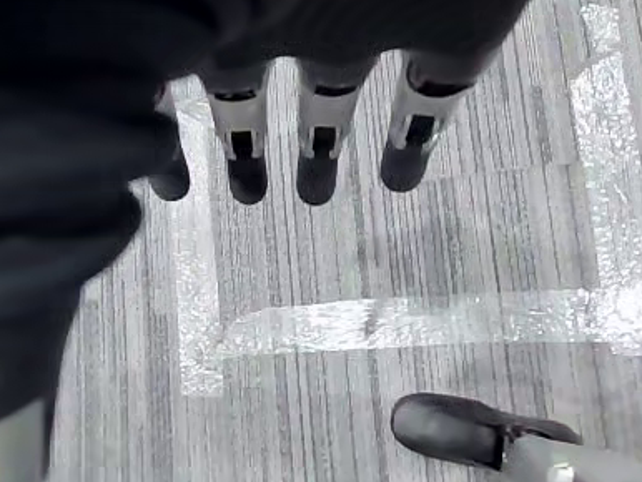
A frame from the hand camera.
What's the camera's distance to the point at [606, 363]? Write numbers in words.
fifty-eight centimetres
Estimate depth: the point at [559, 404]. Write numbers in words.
fifty-eight centimetres
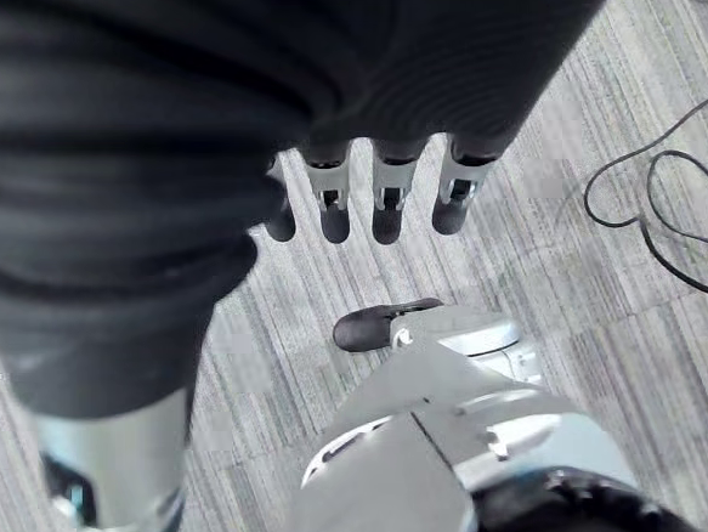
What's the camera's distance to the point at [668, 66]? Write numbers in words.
sixty-five centimetres
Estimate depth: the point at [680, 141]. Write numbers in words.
sixty-four centimetres
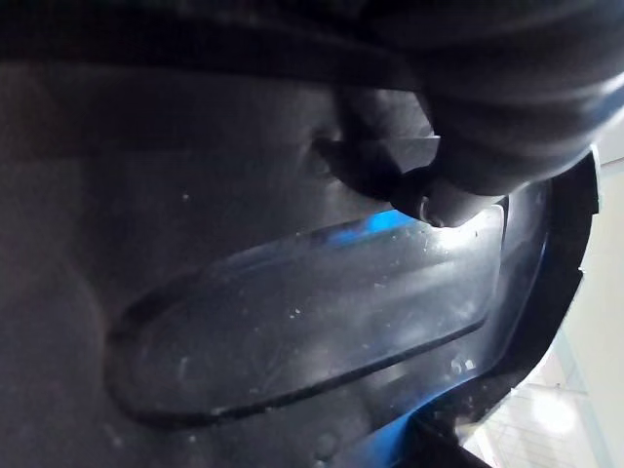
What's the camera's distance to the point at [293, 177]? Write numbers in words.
nine centimetres
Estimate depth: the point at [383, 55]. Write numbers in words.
nine centimetres
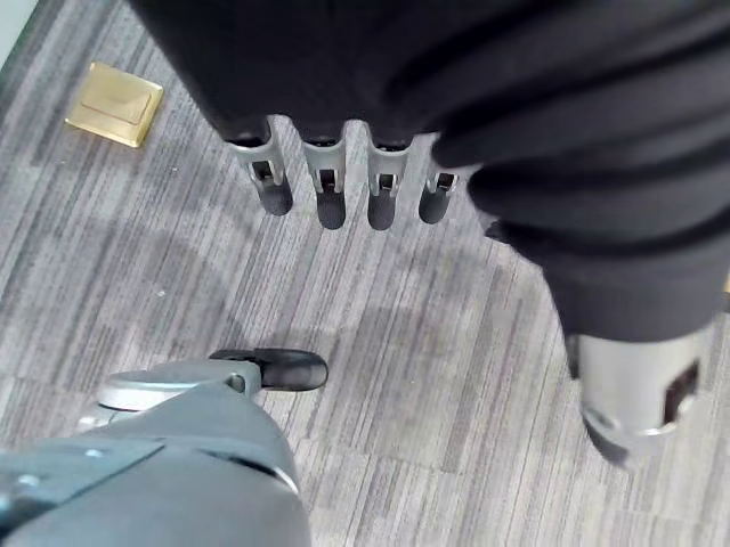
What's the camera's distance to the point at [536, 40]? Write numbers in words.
four centimetres
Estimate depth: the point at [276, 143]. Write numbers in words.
thirteen centimetres
